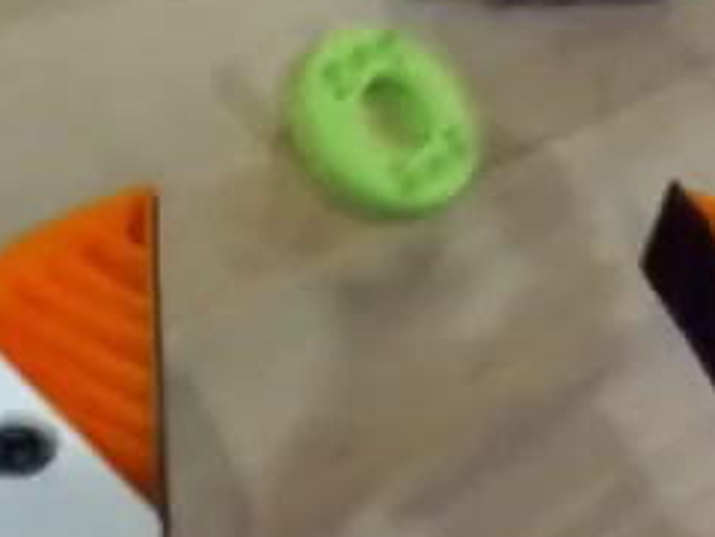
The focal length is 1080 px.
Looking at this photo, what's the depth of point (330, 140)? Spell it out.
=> Forty-six centimetres.
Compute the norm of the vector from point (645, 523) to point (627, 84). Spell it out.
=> Twenty-three centimetres.
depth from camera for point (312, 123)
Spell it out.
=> Forty-six centimetres.
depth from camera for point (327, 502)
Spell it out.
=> Forty-three centimetres.
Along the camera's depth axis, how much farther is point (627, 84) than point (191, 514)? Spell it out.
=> Twenty-two centimetres.
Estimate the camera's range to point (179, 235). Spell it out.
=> Forty-three centimetres.
